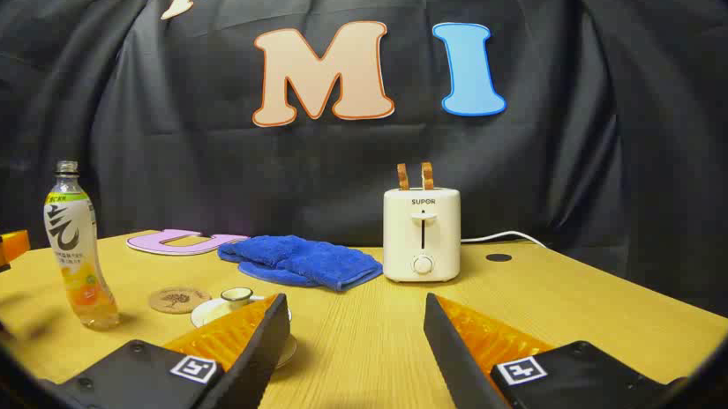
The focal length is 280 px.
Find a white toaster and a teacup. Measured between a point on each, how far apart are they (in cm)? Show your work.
White toaster: at (422, 233), depth ≈ 44.3 cm
Teacup: at (235, 300), depth ≈ 19.7 cm
Difference in the image plane ≈ 20.3 cm
Depth difference = 44.3 − 19.7 = 24.6 cm
Total distance = √(difference in the image plane² + depth difference²) = √(20.3² + 24.6²) = 31.9 cm
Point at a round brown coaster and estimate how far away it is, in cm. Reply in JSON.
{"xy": [178, 300], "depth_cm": 31.3}
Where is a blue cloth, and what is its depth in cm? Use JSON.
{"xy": [298, 261], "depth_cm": 49.4}
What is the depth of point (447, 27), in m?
0.685
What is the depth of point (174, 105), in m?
0.826
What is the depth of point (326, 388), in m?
0.181
